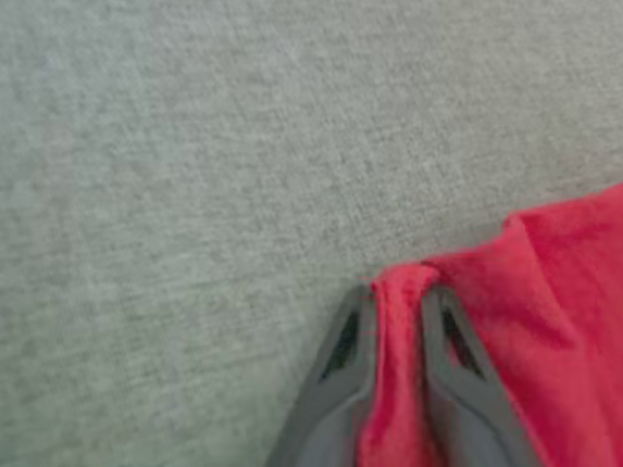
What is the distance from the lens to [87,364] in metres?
0.084

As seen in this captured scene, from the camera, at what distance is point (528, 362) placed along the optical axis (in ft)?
0.301

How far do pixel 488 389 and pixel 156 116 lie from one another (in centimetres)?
7.4

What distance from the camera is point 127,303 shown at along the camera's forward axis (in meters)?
0.088

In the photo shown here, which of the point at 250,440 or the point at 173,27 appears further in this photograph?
the point at 173,27

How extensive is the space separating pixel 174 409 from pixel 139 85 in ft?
0.192

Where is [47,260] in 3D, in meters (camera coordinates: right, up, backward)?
(-0.040, -0.004, -0.088)

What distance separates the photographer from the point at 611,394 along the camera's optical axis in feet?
0.309

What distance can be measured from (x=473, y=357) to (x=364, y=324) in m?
0.018

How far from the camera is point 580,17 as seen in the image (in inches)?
5.60

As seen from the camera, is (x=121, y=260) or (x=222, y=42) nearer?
(x=121, y=260)

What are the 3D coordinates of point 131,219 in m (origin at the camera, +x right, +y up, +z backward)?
(-0.029, 0.002, -0.093)

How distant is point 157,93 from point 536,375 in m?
0.086

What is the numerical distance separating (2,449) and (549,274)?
0.094 m

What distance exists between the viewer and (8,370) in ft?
0.267

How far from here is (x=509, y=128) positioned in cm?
11.9

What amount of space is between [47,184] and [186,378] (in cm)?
3.9

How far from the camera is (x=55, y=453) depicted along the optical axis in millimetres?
79

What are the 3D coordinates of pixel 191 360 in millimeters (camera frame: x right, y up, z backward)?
(-18, -19, -87)

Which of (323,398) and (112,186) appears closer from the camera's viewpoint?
(323,398)

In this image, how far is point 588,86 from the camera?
0.131 m
